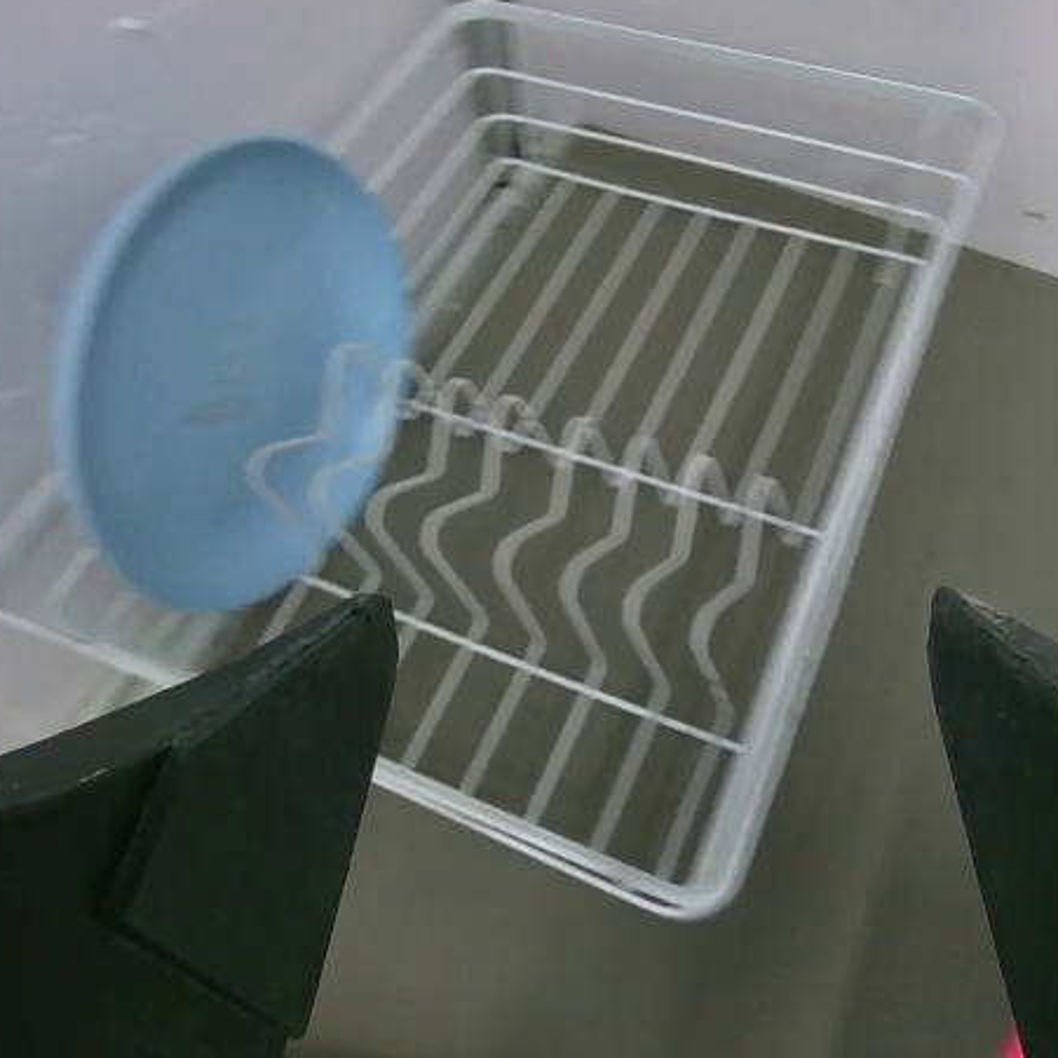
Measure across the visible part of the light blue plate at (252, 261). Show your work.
Physical size ≈ 19.0 cm
Edges: (186, 607), (271, 139)
Size in pixels = √((271 - 186)² + (607 - 139)²) = 476 px
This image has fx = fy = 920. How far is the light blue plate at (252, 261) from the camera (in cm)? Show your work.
Depth = focal length · physical size / size in pixels = 920 · 19.0 / 476 = 36.7 cm
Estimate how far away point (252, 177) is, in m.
0.359
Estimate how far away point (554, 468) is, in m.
0.475
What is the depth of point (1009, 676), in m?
0.113
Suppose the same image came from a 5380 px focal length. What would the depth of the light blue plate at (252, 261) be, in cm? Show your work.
Depth = focal length · physical size / size in pixels = 5380 · 19.0 / 476 = 214.7 cm
